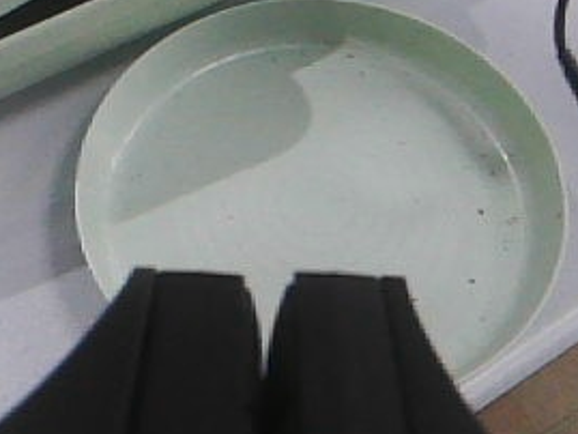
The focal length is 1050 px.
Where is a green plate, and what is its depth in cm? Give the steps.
Location: (291, 136)
Edge pixels: (96, 116), (564, 226)
Size in pixels = √((564 - 96)² + (226 - 116)²) = 481 px
Physical size ≈ 18.5 cm
Distance = focal length · physical size / size in pixels = 1050 · 18.5 / 481 = 40.4 cm
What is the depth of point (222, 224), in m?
0.405
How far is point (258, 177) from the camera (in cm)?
41.9
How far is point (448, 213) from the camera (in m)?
0.411
